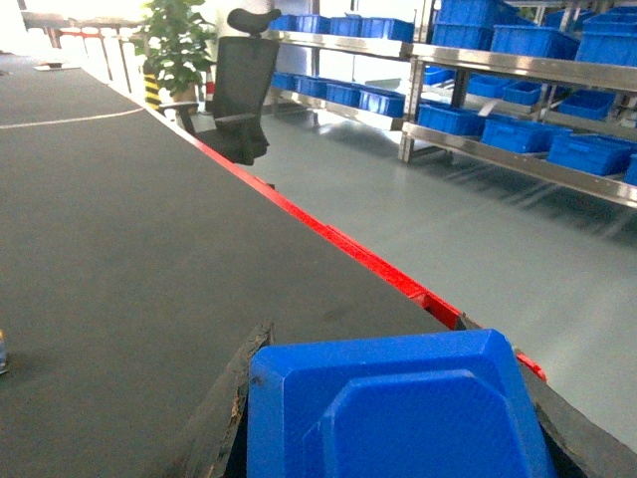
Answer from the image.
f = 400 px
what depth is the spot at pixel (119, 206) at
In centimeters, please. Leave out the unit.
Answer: 73.7
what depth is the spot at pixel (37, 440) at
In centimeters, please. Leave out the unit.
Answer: 33.8
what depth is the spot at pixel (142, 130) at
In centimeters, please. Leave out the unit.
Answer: 113.5
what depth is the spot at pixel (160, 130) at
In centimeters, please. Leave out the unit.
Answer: 114.1
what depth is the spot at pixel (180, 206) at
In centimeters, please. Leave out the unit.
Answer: 74.6
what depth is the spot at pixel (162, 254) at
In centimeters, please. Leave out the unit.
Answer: 60.0
